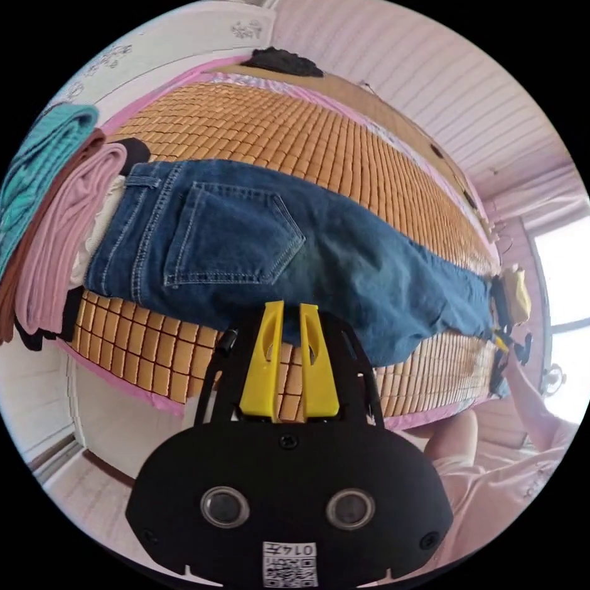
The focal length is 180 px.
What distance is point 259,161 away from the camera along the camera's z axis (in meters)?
0.240

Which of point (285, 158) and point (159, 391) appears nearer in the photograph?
point (159, 391)

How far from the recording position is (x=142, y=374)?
5.64 inches

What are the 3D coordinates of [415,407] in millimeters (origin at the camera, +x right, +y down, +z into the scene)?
(227, 206, 242)

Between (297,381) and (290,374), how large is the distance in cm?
1.3

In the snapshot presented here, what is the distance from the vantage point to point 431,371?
10.59 inches

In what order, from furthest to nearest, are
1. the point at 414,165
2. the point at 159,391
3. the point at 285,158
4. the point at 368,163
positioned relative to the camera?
the point at 414,165, the point at 368,163, the point at 285,158, the point at 159,391

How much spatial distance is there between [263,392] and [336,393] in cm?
3.0

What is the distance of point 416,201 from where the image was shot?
1.213 ft

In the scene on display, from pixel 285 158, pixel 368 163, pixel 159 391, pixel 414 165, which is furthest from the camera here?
pixel 414 165

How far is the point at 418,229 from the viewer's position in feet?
1.122

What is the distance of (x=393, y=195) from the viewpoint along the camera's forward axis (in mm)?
334

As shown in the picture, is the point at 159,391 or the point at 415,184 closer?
the point at 159,391

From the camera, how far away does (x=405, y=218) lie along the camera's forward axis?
0.330 m

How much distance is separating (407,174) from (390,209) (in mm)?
254

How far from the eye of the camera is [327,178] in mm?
273

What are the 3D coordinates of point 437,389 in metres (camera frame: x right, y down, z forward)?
(0.303, 0.197, 0.267)

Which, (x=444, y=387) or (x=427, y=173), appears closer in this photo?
(x=444, y=387)

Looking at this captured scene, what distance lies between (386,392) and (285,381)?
0.168 meters

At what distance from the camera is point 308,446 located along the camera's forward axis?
4.2 cm

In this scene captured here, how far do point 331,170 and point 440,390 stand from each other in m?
0.506

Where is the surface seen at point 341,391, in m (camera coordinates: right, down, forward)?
(0.019, 0.040, 0.064)

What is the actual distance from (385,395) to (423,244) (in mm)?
331
